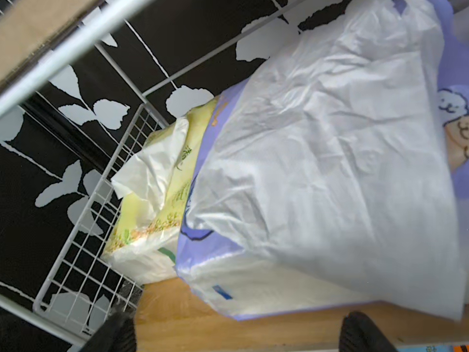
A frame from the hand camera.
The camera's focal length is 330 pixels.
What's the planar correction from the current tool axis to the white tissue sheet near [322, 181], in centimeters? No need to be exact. 3 cm right and 3 cm up.
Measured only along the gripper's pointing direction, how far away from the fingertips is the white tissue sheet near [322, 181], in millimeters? 28 mm.
